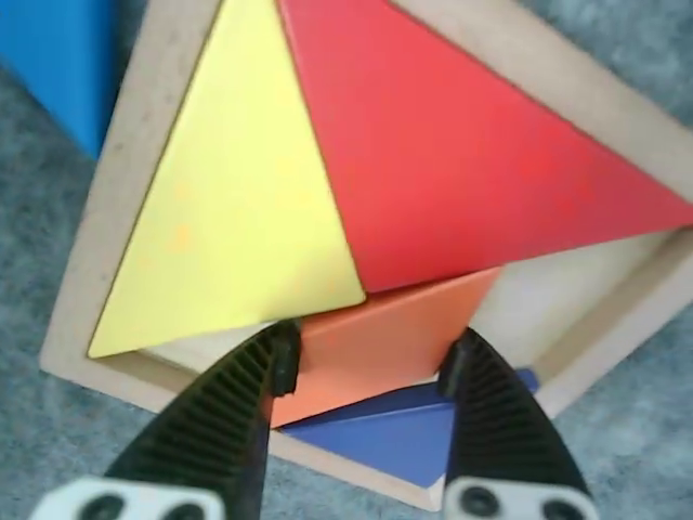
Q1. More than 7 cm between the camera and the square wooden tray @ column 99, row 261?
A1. Yes

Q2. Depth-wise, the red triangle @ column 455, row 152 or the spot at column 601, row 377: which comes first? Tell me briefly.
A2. It looks like the red triangle @ column 455, row 152 is nearer.

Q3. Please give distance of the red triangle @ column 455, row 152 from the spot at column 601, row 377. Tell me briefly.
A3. It comes to 8.0 cm.

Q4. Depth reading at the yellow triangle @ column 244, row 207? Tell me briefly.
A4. Roughly 10.2 cm.

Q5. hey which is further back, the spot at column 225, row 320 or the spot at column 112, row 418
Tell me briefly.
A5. Probably the spot at column 112, row 418.

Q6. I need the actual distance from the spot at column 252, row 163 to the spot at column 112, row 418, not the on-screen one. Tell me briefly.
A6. Approximately 9.8 cm.

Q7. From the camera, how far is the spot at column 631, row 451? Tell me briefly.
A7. 14.6 cm or so.

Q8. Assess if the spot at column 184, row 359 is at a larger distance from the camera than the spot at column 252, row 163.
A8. Yes

